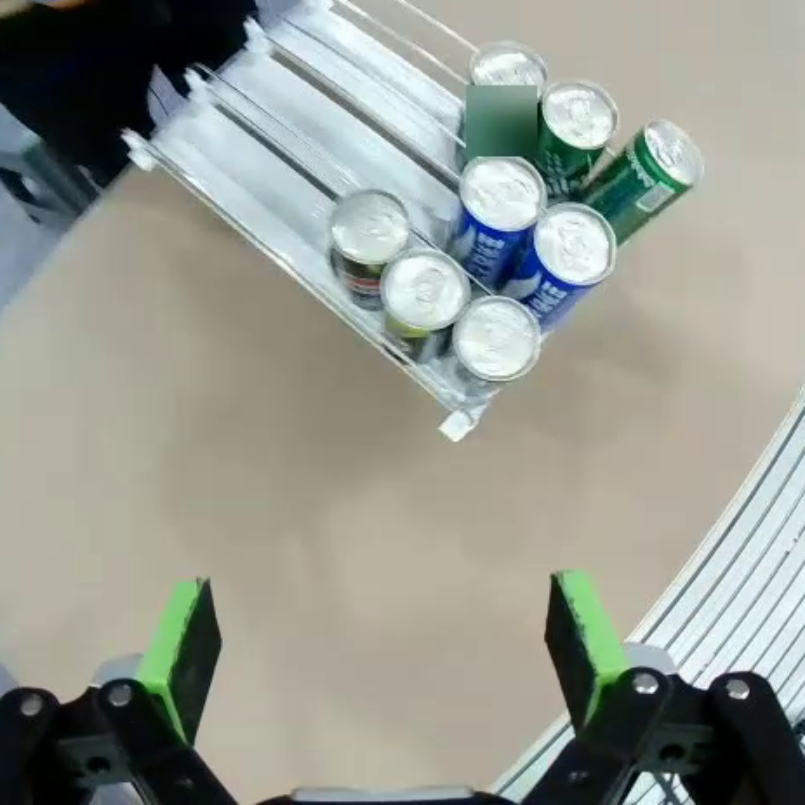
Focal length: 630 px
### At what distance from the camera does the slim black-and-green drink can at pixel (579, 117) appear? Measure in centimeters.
36.8 cm

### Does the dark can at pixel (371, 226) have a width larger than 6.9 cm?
No

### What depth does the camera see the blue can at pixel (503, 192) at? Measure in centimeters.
36.2 cm

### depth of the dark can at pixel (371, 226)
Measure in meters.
0.379 m

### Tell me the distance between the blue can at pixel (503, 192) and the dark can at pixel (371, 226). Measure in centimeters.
8.4 cm

